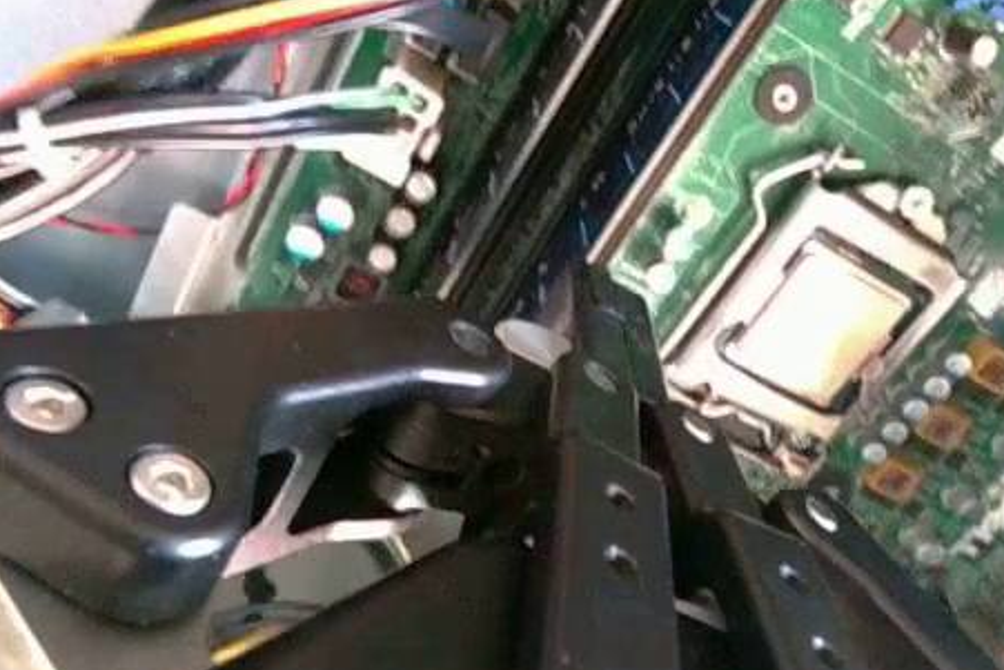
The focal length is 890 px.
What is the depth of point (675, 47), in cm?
16.7
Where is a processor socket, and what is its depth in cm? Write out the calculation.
Position in the image: (838, 292)
Edge pixels: (727, 413), (899, 221)
Span in the image = √((899 - 727)² + (413 - 221)²) = 258 px
Actual span ≈ 5.9 cm
Depth = focal length · actual span / span in the image = 890 · 5.9 / 258 = 20.4 cm
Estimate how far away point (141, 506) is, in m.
0.070
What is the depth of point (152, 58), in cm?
12.7
